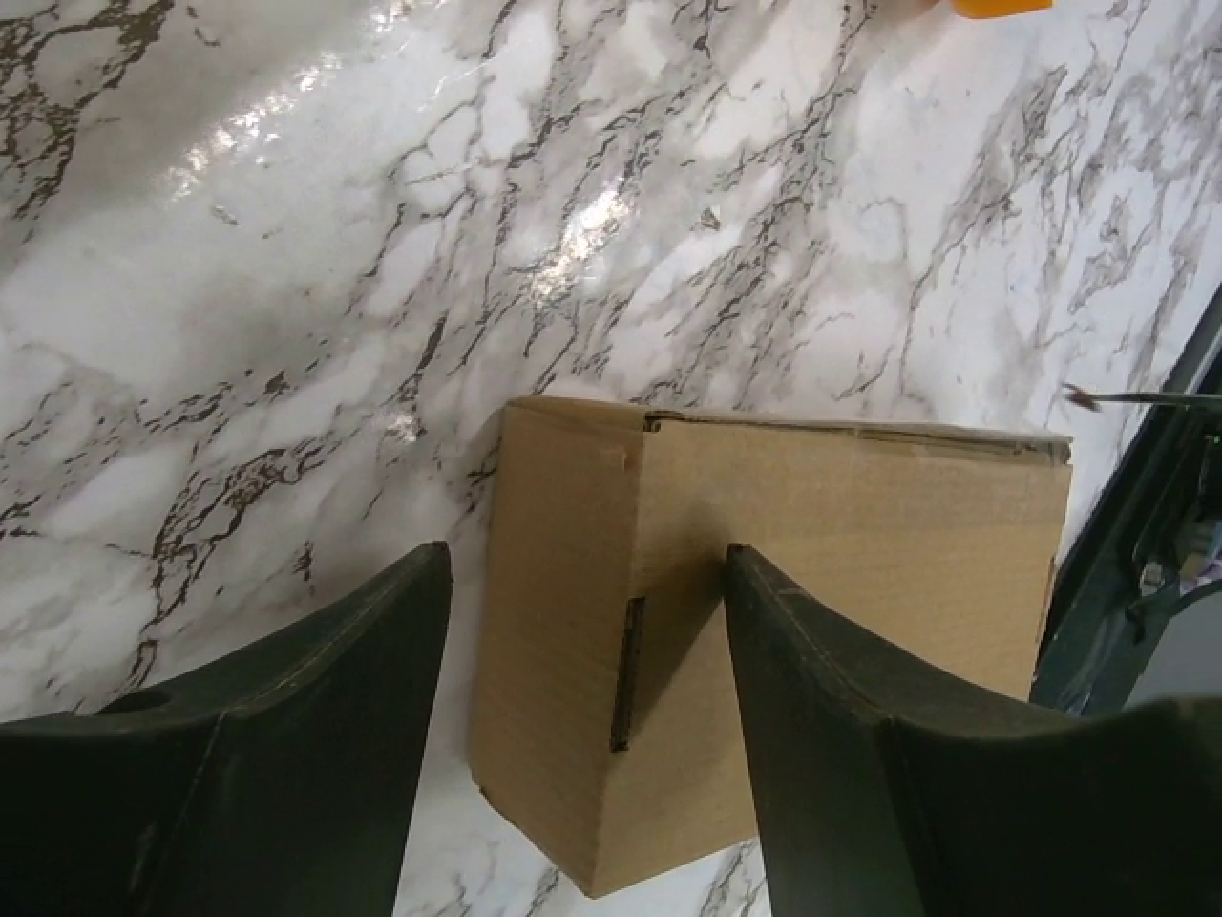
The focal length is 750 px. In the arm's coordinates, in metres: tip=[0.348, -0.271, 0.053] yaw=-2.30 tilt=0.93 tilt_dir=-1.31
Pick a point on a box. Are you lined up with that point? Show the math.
Box: pixel (923, 530)
Where the gripper would land if lowered vertically: (584, 561)
Offset right in the image ≈ 0.091 m
Offset up in the image ≈ -0.003 m
Image right, in the arm's axes = (cos(yaw), sin(yaw)) = (cos(-2.30), sin(-2.30)) = (-0.666, -0.746)
Image up, in the arm's axes = (-sin(yaw), cos(yaw)) = (0.746, -0.666)
Move = offset right × image right + offset up × image up = 0.091 × (-0.666, -0.746) + (-0.003) × (0.746, -0.666) = (-0.063, -0.066) m
Goal = tip + move = (0.348, -0.271) + (-0.063, -0.066) = (0.285, -0.337) m
Length of the move = √((-0.063)² + (-0.066)²) = 0.091 m
Lined up (within 0.02 m)? 0.091 ≥ 0.02, so no
